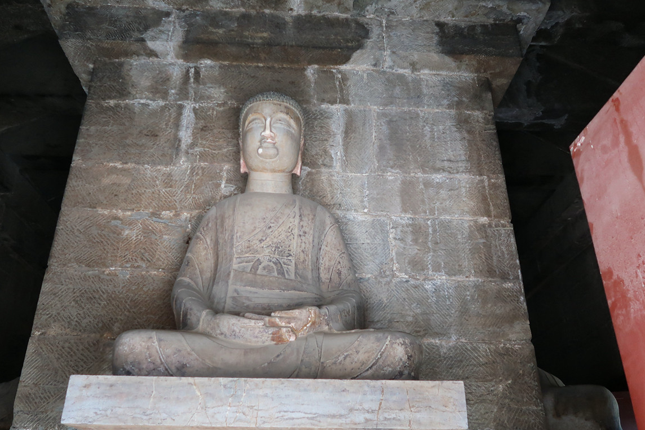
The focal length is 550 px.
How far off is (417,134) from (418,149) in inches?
5.6

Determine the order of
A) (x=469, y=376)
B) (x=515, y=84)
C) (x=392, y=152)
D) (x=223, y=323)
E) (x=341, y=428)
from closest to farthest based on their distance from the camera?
(x=341, y=428) → (x=223, y=323) → (x=469, y=376) → (x=392, y=152) → (x=515, y=84)

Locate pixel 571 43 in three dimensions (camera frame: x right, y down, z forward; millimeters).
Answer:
(2811, -1940, 6468)

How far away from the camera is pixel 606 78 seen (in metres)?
6.76

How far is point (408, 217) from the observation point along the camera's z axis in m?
4.24

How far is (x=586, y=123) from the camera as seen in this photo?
750cm

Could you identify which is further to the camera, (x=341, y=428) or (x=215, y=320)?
(x=215, y=320)

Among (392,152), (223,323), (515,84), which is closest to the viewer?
(223,323)

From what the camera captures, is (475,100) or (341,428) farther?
(475,100)

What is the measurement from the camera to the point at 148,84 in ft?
15.2

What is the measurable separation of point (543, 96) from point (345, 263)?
15.9ft

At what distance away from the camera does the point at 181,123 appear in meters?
4.48

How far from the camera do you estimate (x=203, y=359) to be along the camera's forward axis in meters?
2.69

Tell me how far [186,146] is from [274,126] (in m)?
0.84

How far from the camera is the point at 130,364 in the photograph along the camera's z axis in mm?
2632

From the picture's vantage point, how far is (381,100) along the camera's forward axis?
187 inches

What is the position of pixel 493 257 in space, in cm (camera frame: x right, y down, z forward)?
(125, 31, 411)

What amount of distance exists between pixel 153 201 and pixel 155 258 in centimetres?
48

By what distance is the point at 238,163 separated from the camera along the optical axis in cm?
434

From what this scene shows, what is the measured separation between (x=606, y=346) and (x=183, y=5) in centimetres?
657

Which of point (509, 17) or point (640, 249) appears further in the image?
point (509, 17)

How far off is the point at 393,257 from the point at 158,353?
196 cm

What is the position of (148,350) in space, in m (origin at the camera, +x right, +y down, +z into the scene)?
(-0.85, 0.66, 2.66)
